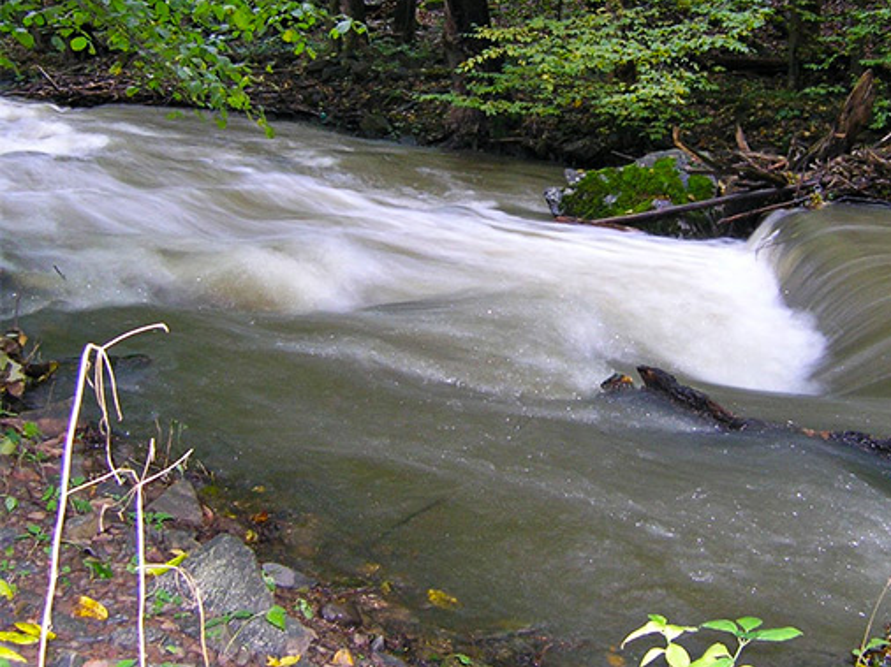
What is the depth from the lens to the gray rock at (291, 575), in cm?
287.5
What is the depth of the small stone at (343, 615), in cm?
273.8
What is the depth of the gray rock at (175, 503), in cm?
308.2
